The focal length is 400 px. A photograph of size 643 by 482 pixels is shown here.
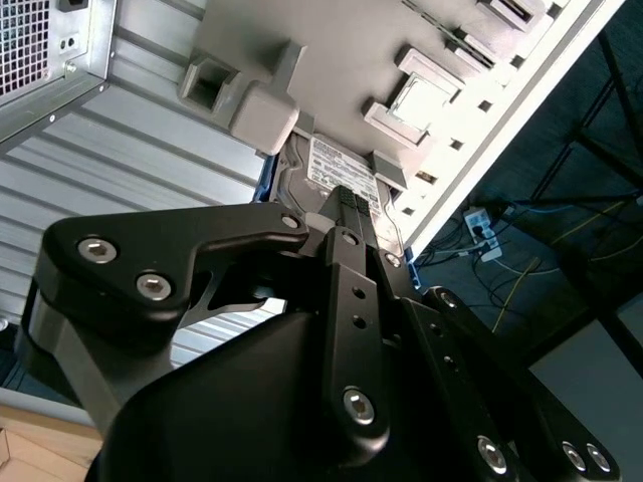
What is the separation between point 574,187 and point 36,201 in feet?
4.629

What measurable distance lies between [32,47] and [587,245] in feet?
5.443

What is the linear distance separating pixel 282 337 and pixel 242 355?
0.43 inches

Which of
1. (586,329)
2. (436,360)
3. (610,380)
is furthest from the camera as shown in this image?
(586,329)

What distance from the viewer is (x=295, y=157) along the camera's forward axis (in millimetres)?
281

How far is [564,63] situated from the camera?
31.6cm

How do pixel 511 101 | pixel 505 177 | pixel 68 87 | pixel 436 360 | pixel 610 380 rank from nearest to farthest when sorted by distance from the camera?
pixel 436 360 → pixel 68 87 → pixel 511 101 → pixel 505 177 → pixel 610 380

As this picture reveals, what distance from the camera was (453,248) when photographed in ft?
4.779

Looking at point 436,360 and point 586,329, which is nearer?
point 436,360

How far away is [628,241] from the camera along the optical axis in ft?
4.681

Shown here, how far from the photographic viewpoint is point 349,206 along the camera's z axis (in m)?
0.160

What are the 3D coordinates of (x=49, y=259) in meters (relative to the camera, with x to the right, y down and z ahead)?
(-0.046, 0.004, 0.067)

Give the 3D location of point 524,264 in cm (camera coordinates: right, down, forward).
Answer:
(77.0, 9.8, 148.5)

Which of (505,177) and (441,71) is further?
(505,177)

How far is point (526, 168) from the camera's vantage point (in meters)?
1.245

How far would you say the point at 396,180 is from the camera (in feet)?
1.120

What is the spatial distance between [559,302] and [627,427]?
0.468 m

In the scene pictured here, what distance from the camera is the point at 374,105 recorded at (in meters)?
0.322

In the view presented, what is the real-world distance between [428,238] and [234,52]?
0.257m

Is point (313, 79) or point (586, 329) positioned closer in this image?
point (313, 79)

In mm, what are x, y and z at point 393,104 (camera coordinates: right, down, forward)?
(59, -109, 322)

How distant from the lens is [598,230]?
139.4cm

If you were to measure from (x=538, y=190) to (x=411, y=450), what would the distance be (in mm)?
1396
